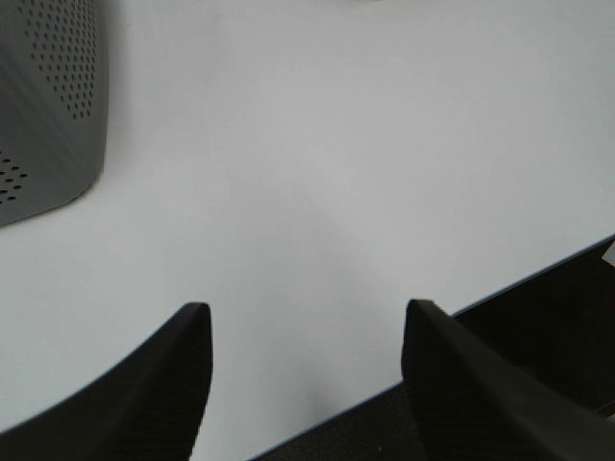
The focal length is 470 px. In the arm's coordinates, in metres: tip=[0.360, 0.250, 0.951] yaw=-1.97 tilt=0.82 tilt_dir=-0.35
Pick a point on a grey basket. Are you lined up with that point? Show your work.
Grey basket: pixel (43, 107)
Spot straight below the gripper: (314, 403)
Gap right in the image ≈ -0.183 m
Gap up in the image ≈ 0.181 m
Image right, in the arm's axes = (cos(yaw), sin(yaw)) = (cos(-1.97), sin(-1.97)) = (-0.389, -0.921)
Image up, in the arm's axes = (-sin(yaw), cos(yaw)) = (0.921, -0.389)
Move = gap right × image right + gap up × image up = -0.183 × (-0.389, -0.921) + 0.181 × (0.921, -0.389) = (0.238, 0.098) m
Goal = tip + move = (0.360, 0.250) + (0.238, 0.098) = (0.598, 0.348) m
Length of the move = √(0.238² + 0.098²) = 0.257 m
Lined up (within 0.02 m)? 0.257 ≥ 0.02, so no
